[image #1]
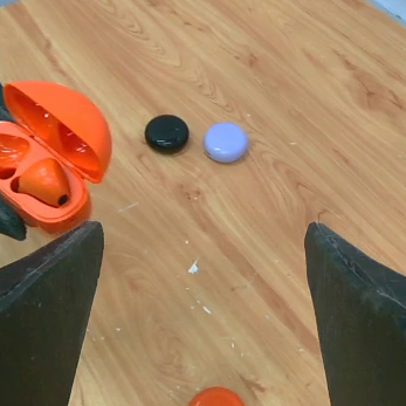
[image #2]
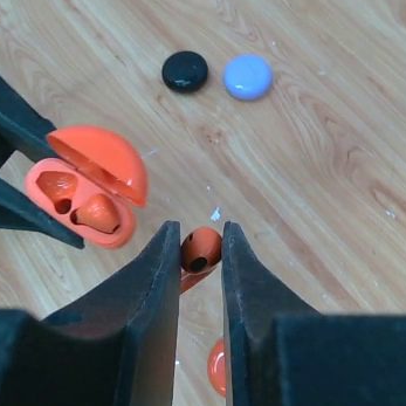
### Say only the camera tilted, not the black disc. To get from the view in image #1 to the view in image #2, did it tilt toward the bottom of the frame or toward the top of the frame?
toward the bottom of the frame

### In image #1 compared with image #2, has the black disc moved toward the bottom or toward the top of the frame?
toward the bottom

